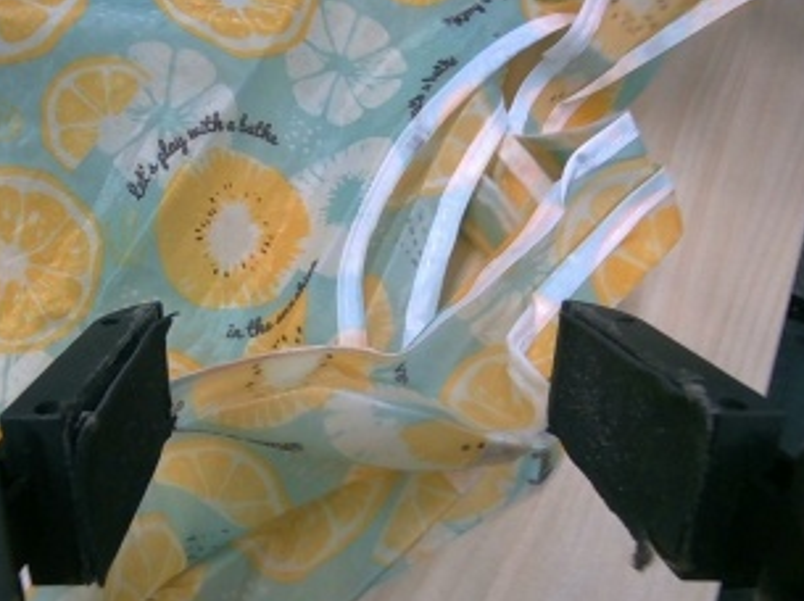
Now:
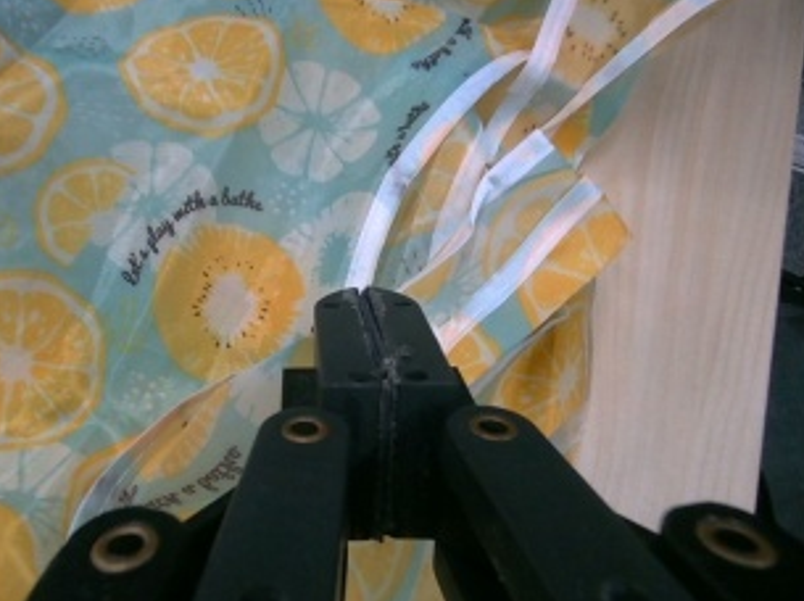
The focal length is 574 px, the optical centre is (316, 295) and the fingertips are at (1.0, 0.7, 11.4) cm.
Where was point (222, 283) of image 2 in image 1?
[228, 211]
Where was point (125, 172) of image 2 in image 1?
[140, 76]
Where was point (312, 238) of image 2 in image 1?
[323, 179]
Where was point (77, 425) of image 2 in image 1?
[63, 334]
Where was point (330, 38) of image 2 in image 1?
out of view
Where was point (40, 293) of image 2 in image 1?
[42, 195]
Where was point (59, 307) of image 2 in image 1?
[60, 211]
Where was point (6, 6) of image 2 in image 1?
out of view
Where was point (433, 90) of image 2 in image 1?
[462, 47]
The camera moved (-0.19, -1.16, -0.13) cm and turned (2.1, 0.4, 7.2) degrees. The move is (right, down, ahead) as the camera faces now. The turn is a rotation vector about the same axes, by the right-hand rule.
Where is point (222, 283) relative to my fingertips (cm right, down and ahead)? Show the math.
In image 1: (228, 211)
Lens distortion: small
Corrected for the turn = (228, 211) rotated by (-2.1, -0.4, -7.2) degrees = (216, 244)
Disparity in y = 244 - 283 = -39 px
Pixels from centre = 244 - 295 = -51 px
Depth = (focal length * move down - pixels from centre * move ahead) / disparity = (574 * (-1.16) - (-51) * (-0.13)) / (-39) = (-665.84 - 6.63) / (-39) = -672.47 / (-39) = 17.2 cm
Right of the camera = (x - centre x) * depth / focal length = (222 - 316) * 17.2 / 574 = -2.8 cm
Down from the camera = (y - centre y) * depth / focal length = (283 - 295) * 17.2 / 574 = -0.4 cm
From the fingertips = (right, down, depth) - fingertips = (-2.8, -0.4, 17.2) - (1.0, 0.7, 11.4) = (-3.8, -1.1, 5.8) cm
Would the fingertips close on that exact spot? no
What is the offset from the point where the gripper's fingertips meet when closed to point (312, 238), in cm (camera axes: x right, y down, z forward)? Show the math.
In image 1: (323, 179)
Lens distortion: small
Corrected for the turn = (323, 179) rotated by (-2.1, -0.4, -7.2) degrees = (306, 201)
Disparity in y = 201 - 238 = -37 px
Pixels from centre = 201 - 295 = -94 px
Depth = (focal length * move down - pixels from centre * move ahead) / disparity = (574 * (-1.16) - (-94) * (-0.13)) / (-37) = (-665.84 - 12.22) / (-37) = -678.06 / (-37) = 18.3 cm
Right of the camera = (x - centre x) * depth / focal length = (312 - 316) * 18.3 / 574 = -0.1 cm
Down from the camera = (y - centre y) * depth / focal length = (238 - 295) * 18.3 / 574 = -1.8 cm
From the fingertips = (right, down, depth) - fingertips = (-0.1, -1.8, 18.3) - (1.0, 0.7, 11.4) = (-1.1, -2.5, 6.9) cm
Would the fingertips close on that exact spot? no
